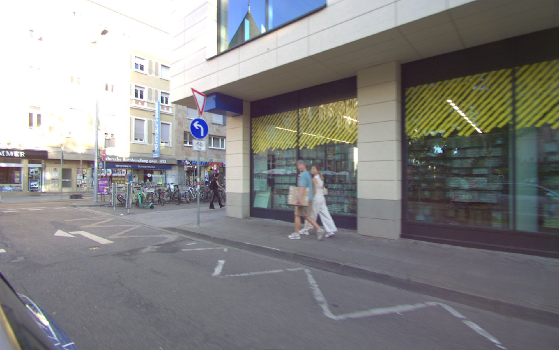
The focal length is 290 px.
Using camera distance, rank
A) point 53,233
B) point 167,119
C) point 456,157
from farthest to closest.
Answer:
point 167,119, point 53,233, point 456,157

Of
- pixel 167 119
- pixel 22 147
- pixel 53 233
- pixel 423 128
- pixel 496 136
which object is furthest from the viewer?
pixel 167 119

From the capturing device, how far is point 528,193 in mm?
9953

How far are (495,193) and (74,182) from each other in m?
31.0

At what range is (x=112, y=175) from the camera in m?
28.3

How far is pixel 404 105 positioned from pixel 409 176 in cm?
155

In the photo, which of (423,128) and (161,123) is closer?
(423,128)

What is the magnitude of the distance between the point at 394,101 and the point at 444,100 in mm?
947

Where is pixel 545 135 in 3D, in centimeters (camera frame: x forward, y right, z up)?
(2920, 2716, 378)

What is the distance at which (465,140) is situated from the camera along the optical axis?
1650 centimetres

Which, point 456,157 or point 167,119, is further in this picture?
point 167,119

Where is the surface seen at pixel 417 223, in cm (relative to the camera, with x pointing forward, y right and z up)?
(632, 309, -104)

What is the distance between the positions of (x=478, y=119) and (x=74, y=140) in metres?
30.0

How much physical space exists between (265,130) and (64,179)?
25137 mm

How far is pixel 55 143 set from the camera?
25.0 m

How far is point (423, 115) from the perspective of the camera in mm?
6242

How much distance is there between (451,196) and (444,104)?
6.95 m

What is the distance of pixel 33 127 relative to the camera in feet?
78.5

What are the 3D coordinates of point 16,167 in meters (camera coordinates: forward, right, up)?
(22.97, -20.48, 0.52)

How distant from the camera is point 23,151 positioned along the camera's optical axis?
22.9 m

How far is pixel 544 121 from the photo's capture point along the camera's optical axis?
5024 mm

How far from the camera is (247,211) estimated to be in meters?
9.66

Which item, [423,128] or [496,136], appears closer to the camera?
[423,128]
